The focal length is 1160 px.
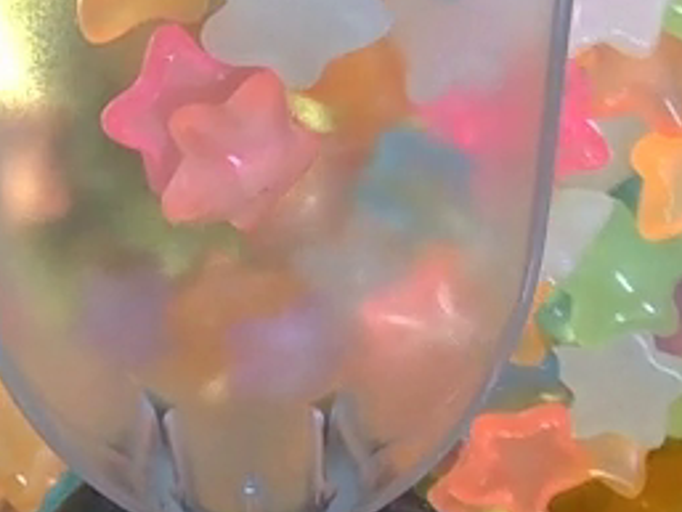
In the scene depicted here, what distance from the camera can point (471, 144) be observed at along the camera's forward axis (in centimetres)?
11.1

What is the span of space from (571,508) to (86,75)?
0.391 ft

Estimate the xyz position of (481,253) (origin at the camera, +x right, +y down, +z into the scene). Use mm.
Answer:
(14, 0, 114)

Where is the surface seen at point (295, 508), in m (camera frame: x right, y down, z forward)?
(-0.005, 0.025, 0.112)

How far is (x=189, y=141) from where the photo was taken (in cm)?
10.3

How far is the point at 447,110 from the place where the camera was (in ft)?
0.358

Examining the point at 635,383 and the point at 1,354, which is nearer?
the point at 1,354

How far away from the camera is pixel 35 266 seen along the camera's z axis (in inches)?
4.20

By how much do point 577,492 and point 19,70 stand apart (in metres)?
0.120

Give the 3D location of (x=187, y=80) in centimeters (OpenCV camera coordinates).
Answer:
(-1.4, -1.5, 10.3)

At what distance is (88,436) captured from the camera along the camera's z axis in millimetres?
109

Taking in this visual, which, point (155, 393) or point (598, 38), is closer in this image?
point (155, 393)

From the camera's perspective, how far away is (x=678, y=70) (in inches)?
6.19

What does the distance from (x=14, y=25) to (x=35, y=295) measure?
25 millimetres

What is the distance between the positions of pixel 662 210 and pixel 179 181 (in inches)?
3.34

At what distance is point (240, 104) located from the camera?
0.339 ft

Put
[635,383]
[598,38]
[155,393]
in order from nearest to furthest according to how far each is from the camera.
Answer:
[155,393] → [598,38] → [635,383]

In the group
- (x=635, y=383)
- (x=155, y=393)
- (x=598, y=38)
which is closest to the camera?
(x=155, y=393)

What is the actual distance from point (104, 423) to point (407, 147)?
0.127 feet

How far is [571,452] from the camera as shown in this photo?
18.1 cm

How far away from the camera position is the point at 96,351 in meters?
0.108
